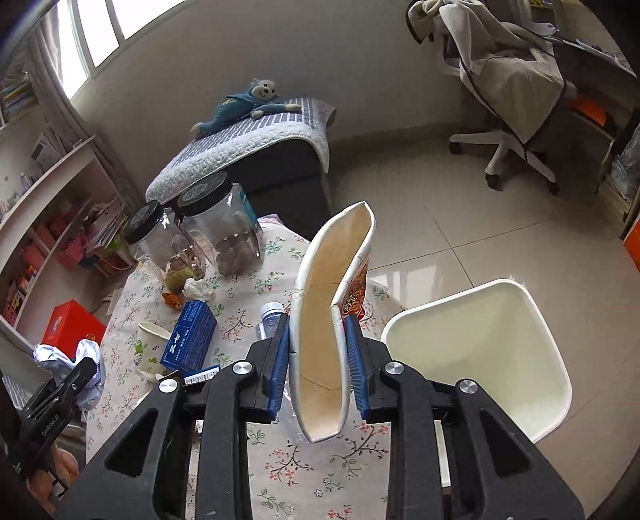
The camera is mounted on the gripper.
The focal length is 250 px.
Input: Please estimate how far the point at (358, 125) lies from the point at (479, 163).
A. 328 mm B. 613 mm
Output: B
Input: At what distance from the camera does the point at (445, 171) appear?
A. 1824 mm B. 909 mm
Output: B
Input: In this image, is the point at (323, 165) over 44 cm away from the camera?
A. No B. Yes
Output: B
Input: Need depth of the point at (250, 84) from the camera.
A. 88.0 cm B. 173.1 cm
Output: A
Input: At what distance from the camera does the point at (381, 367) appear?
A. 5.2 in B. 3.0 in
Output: B
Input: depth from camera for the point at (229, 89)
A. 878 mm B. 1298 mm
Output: A
